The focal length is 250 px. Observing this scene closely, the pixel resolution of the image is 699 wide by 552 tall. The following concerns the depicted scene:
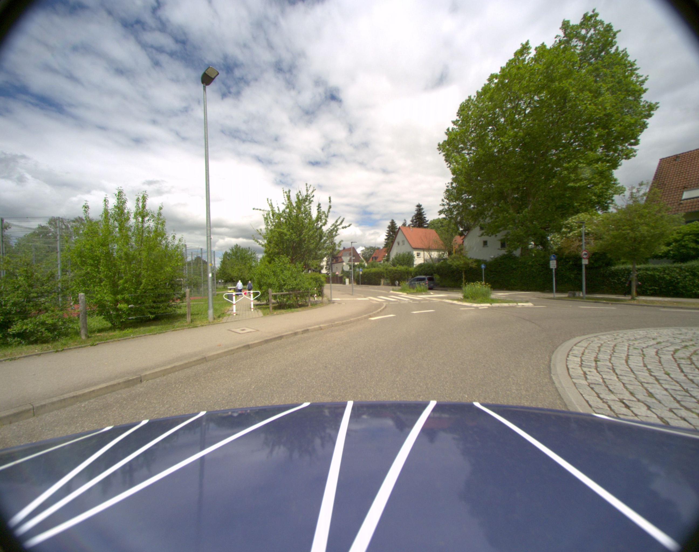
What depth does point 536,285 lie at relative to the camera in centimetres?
2266

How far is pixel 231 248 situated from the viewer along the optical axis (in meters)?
76.0

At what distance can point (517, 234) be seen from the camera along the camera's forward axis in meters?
22.9

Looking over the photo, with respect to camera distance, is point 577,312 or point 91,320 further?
point 577,312

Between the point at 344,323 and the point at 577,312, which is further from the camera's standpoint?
the point at 577,312

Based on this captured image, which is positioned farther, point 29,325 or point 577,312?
point 577,312

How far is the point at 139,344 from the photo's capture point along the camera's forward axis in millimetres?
6015

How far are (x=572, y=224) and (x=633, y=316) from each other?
43.0 ft

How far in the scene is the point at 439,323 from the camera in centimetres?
896

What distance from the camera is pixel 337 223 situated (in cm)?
1509

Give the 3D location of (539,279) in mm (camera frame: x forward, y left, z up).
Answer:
(22438, -17219, -53)

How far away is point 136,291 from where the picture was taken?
7.17m

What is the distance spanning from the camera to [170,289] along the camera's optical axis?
8.54 m

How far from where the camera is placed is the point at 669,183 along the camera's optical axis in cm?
2027

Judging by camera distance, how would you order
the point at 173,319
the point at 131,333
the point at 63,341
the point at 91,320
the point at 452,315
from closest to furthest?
the point at 63,341 → the point at 91,320 → the point at 131,333 → the point at 173,319 → the point at 452,315

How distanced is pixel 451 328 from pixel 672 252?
1973 cm

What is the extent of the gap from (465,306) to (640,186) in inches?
486

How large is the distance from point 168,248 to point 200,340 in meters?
3.31

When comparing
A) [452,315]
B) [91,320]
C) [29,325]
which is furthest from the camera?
[452,315]

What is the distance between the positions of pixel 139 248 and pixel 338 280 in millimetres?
55306

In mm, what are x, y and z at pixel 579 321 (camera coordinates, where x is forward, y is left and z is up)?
(8720, -8116, -1529)

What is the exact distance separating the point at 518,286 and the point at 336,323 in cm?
2298

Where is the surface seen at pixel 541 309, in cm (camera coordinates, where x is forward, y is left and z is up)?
(1218, -945, -153)
